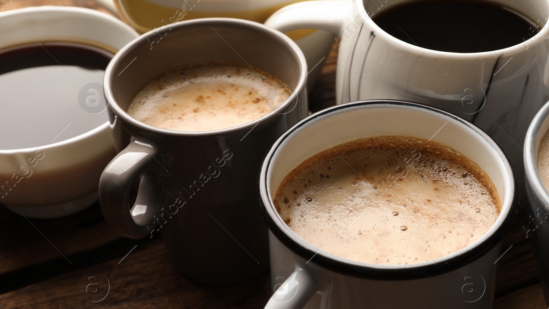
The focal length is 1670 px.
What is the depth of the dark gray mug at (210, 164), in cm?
71.0
